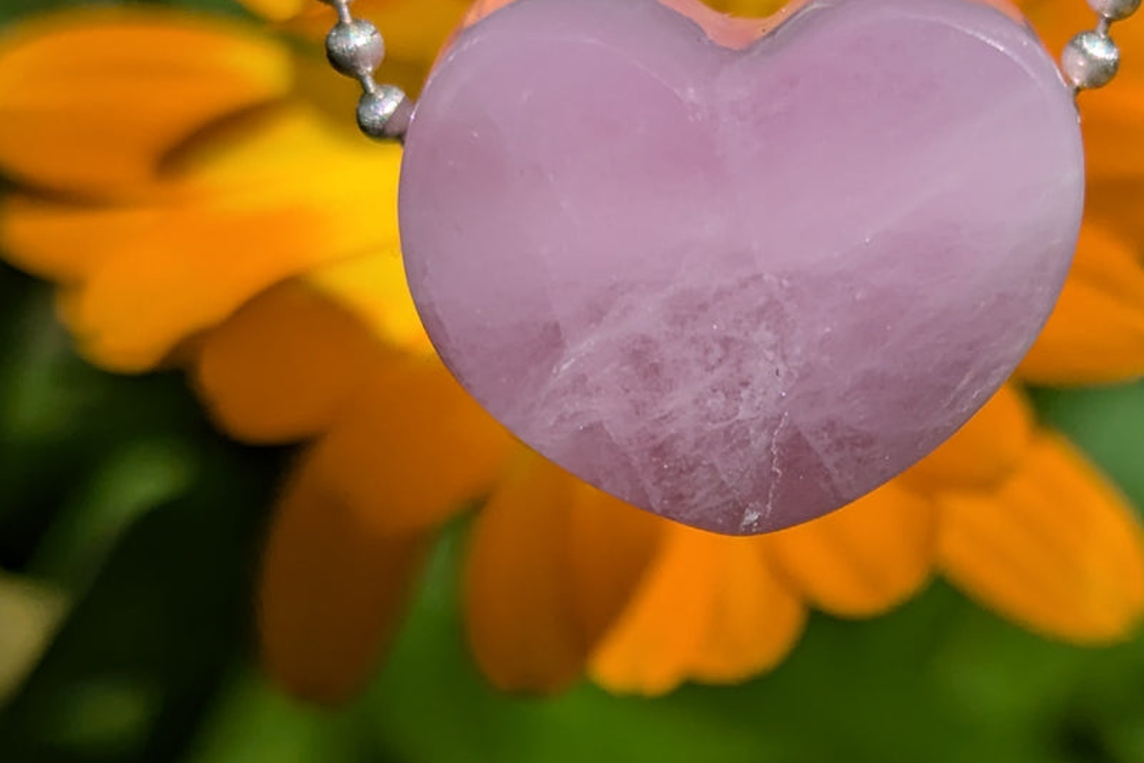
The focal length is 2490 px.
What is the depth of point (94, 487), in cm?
12.3
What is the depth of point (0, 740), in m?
0.116
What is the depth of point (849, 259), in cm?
9.0
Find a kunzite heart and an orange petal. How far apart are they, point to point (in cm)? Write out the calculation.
Kunzite heart: at (740, 227), depth ≈ 8.9 cm
Orange petal: at (219, 233), depth ≈ 9.9 cm
Offset in the image plane ≈ 2.1 cm
Depth offset = 9.9 - 8.9 = 1.0 cm
Distance = sqrt(offset in the image plane^2 + depth offset^2) = sqrt(2.1^2 + 1.0^2) = 2.3 cm
